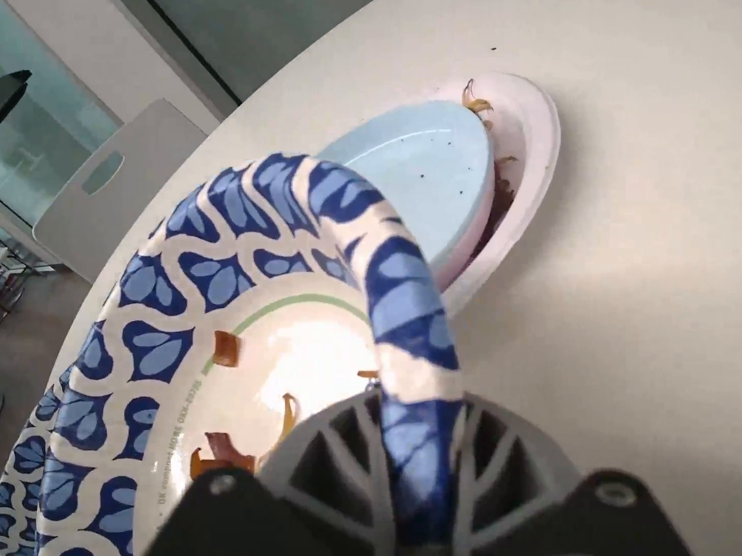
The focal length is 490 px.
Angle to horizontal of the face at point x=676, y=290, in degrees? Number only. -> 0
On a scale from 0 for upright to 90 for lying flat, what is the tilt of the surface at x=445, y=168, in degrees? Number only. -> 84
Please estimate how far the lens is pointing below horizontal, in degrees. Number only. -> 35
